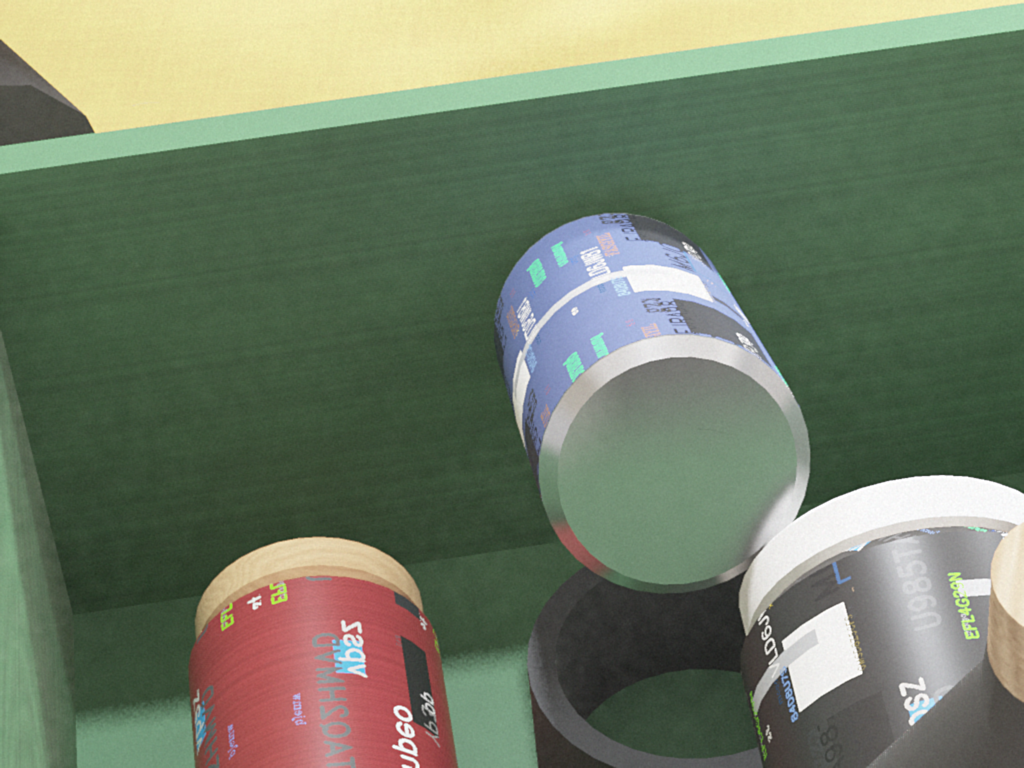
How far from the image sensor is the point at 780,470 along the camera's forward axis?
2.247ft

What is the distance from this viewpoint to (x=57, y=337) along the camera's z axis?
0.798 meters

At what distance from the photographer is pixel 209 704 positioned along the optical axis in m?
0.761

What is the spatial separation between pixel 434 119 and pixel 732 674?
0.618 ft

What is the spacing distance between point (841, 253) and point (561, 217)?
0.276ft

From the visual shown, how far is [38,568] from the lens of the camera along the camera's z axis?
31.49 inches

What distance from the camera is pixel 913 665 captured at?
0.641 m

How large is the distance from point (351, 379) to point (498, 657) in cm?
9.4

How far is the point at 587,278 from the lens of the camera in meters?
0.733

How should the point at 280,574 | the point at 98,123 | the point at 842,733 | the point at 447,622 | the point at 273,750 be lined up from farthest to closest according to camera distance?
the point at 98,123, the point at 447,622, the point at 280,574, the point at 273,750, the point at 842,733

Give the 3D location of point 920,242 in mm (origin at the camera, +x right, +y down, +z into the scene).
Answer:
(117, -41, 818)

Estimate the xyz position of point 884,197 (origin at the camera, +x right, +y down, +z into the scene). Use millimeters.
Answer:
(105, -53, 805)

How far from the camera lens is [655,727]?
0.818 meters

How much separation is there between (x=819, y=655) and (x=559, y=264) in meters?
0.148

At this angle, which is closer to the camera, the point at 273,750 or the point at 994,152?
the point at 273,750

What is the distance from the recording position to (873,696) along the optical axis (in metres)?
0.641

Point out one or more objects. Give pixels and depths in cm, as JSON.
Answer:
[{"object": "can", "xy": [647, 405], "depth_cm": 67.6}]

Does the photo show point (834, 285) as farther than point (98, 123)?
No
